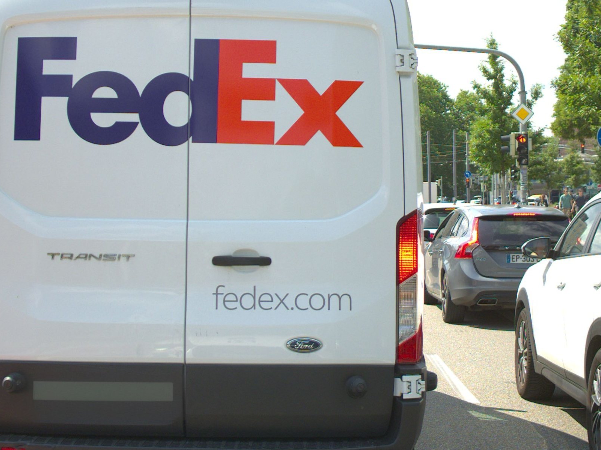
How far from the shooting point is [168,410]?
5065 millimetres

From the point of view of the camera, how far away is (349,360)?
5163 mm

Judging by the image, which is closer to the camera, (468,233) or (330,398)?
(330,398)

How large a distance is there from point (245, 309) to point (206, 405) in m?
0.41

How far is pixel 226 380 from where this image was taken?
5.08 m

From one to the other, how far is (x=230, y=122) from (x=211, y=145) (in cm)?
13

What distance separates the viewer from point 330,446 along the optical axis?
5.09m

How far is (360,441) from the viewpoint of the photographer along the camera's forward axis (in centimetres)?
514

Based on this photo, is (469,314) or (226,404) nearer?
(226,404)

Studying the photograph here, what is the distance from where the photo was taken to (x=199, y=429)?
16.9 ft

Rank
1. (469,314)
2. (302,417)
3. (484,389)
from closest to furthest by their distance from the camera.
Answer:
1. (302,417)
2. (484,389)
3. (469,314)

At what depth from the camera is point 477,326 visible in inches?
613

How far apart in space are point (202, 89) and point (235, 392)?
3.99 feet

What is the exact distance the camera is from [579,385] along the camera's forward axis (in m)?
8.24

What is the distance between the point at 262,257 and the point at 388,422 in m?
0.83

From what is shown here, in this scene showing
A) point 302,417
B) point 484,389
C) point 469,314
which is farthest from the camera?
point 469,314

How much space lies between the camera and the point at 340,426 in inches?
199

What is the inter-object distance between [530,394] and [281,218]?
5.20 m

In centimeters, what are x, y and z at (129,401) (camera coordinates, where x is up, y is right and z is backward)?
(-70, -68, -515)

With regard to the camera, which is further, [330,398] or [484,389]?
[484,389]

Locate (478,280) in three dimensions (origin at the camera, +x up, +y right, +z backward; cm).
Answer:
(-65, 209, -1514)

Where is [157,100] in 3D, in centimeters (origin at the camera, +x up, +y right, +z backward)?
(50, -58, -521)

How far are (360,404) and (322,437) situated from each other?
0.65 ft
